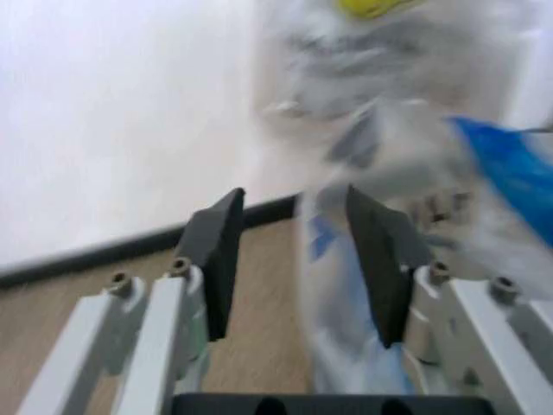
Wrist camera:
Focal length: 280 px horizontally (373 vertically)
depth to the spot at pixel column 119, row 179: 19.2 inches
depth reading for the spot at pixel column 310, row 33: 14.7 inches
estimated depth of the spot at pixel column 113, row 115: 16.7 inches
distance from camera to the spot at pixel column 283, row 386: 19.0 inches
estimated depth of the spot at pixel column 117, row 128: 17.2 inches
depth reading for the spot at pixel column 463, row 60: 14.7 inches
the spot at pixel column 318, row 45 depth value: 15.1 inches
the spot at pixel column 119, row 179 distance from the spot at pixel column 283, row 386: 15.4 inches
